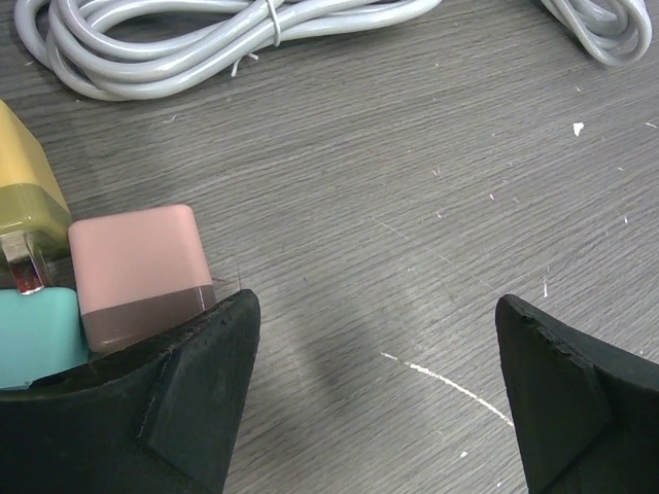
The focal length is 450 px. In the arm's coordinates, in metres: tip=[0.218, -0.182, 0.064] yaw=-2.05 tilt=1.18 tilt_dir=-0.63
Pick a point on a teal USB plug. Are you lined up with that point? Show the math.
Teal USB plug: at (15, 337)
Going straight down, the gripper lands at: (338, 320)
Offset right in the picture ≈ -0.105 m
Offset up in the picture ≈ -0.013 m
Picture right, in the arm's axes = (cos(yaw), sin(yaw)) = (cos(-2.05), sin(-2.05)) = (-0.461, -0.887)
Picture up, in the arm's axes = (-sin(yaw), cos(yaw)) = (0.887, -0.461)
Move = offset right × picture right + offset up × picture up = -0.105 × (-0.461, -0.887) + (-0.013) × (0.887, -0.461) = (0.037, 0.099) m
Target = tip + move = (0.218, -0.182) + (0.037, 0.099) = (0.255, -0.083) m
Length of the move = √(0.037² + 0.099²) = 0.106 m
Lined up (within 0.02 m)? 0.106 ≥ 0.02, so no
